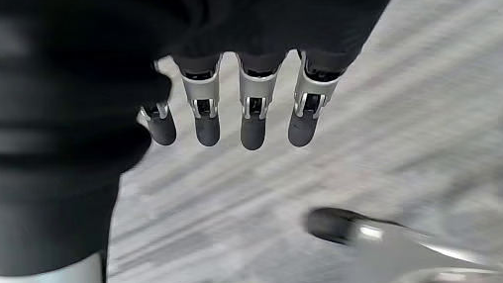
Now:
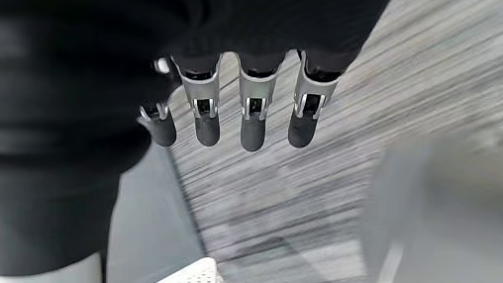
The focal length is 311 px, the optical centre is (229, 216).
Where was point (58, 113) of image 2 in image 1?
on the gripper
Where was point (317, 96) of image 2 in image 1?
on the gripper
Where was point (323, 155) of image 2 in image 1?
[191, 176]
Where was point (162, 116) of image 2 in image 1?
on the gripper
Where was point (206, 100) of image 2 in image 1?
on the gripper
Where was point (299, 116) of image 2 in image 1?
on the gripper
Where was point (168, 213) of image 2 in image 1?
hidden
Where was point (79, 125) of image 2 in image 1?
on the gripper
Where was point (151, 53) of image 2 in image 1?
on the gripper
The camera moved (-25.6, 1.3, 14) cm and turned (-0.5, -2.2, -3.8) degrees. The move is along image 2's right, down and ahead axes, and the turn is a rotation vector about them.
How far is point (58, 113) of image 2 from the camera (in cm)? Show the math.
Match in image 1: it moves with the camera, so can't triangulate
Depth ≈ 4.6 cm
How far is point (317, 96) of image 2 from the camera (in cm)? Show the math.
Match in image 1: it moves with the camera, so can't triangulate
Depth ≈ 14.9 cm
